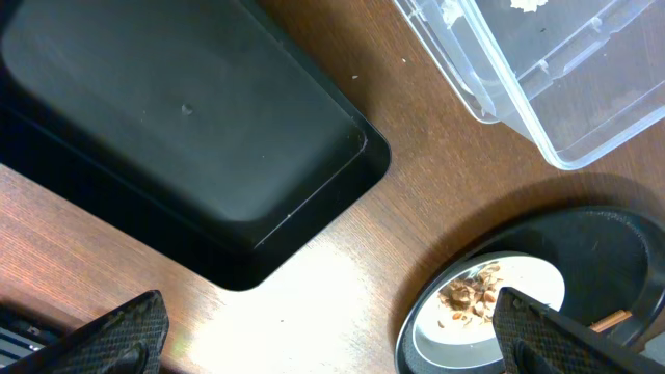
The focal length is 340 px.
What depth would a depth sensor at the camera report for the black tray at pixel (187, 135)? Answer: ~26.0 centimetres
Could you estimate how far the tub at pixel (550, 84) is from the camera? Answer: ~27.4 centimetres
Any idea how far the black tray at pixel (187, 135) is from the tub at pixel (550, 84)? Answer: ~29.4 centimetres
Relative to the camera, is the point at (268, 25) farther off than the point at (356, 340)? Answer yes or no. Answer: no
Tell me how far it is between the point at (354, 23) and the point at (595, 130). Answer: ~17.2 centimetres
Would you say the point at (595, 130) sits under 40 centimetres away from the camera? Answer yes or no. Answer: yes
